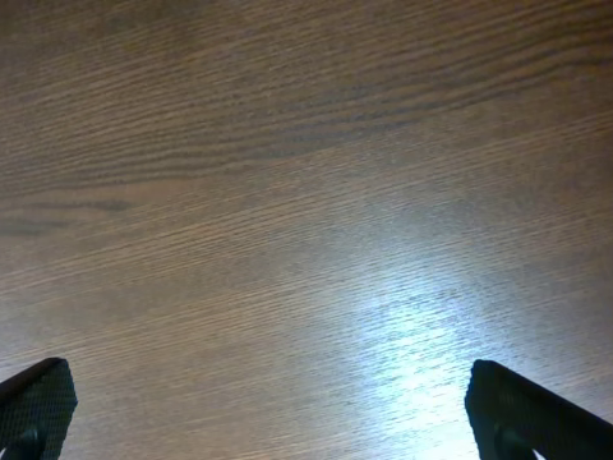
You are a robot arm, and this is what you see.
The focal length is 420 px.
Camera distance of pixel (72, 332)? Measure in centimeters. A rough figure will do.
about 24cm
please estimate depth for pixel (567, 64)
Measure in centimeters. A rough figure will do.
about 23cm
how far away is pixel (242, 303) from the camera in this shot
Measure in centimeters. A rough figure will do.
about 25cm
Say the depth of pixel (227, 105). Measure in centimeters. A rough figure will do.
about 22cm
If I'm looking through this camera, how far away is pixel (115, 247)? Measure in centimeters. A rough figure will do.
about 23cm
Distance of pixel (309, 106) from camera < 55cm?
yep
